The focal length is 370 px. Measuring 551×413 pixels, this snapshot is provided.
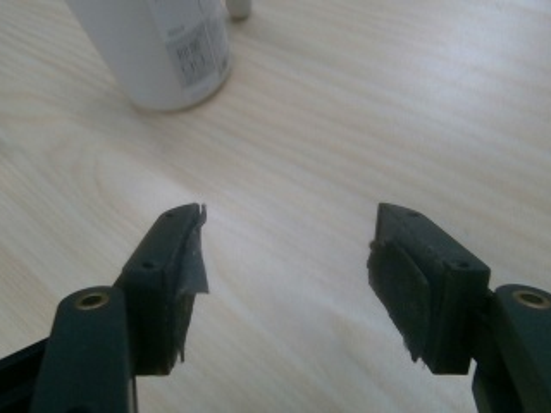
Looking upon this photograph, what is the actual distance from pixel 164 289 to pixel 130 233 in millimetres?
126

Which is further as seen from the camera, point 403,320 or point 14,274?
point 14,274

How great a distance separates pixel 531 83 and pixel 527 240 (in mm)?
93

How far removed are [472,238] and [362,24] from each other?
149mm

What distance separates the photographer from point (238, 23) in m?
0.250

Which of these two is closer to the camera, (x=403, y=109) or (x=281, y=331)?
(x=281, y=331)

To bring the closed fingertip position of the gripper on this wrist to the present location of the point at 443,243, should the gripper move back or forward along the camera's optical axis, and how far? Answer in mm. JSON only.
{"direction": "back", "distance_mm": 32}

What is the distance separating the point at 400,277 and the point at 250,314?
0.293 ft

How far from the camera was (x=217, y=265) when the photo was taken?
17.3cm

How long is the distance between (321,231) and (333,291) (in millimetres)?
29

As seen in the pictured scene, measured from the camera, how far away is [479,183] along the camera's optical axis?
0.181 meters

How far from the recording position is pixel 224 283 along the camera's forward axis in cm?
16.9

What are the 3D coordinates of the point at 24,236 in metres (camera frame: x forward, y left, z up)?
(0.188, 0.132, -0.016)

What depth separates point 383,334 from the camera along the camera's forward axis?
0.504 ft

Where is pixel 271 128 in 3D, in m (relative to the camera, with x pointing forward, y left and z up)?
(0.207, 0.003, 0.043)

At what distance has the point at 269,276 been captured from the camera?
0.168m

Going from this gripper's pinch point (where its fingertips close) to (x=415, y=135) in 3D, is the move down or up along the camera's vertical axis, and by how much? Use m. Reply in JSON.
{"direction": "up", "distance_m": 0.045}

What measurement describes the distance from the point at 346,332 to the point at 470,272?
0.305ft

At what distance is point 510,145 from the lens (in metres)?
0.189

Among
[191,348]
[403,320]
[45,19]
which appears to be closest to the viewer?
[403,320]

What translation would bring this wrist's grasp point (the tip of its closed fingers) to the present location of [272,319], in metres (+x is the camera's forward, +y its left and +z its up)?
(0.047, 0.004, -0.040)

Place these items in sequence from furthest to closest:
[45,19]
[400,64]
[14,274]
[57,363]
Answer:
[45,19], [400,64], [14,274], [57,363]

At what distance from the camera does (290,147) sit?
20.0 cm

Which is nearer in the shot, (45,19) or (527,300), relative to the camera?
(527,300)

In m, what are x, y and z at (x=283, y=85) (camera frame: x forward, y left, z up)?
(0.221, -0.004, 0.071)

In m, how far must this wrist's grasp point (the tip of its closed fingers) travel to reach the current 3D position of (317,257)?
0.062

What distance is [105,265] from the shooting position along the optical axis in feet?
0.580
